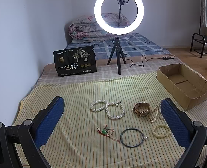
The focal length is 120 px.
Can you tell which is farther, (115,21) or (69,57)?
(115,21)

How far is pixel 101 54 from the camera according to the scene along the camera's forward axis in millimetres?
921

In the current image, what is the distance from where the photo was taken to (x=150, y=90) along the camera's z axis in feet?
1.589

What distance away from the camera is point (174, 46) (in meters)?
1.880

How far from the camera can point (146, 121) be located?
359 mm

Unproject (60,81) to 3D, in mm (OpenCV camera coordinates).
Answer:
(-230, -10, 604)

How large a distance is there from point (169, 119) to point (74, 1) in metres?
1.869

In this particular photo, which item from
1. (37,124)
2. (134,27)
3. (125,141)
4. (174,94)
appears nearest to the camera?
(37,124)

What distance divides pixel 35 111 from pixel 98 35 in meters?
1.108

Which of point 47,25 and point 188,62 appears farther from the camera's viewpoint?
point 188,62

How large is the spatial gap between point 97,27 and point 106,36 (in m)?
0.145

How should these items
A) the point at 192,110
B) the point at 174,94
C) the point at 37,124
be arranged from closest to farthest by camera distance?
the point at 37,124 → the point at 192,110 → the point at 174,94

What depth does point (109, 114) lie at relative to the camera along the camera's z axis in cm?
40.5

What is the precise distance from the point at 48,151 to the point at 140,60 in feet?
2.377

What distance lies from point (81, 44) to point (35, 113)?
0.997m

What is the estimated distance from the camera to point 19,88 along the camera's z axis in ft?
1.441

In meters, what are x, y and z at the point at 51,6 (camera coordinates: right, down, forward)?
(-0.453, -0.613, 0.743)

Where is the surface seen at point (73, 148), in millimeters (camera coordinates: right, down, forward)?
(-88, 190, 299)

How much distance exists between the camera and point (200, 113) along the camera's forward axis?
324 mm

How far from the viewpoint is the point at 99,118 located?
39.3 centimetres

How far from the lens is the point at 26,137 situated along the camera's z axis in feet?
0.188

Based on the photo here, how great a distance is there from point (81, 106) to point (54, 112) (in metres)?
0.356

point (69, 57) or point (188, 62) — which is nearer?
point (69, 57)
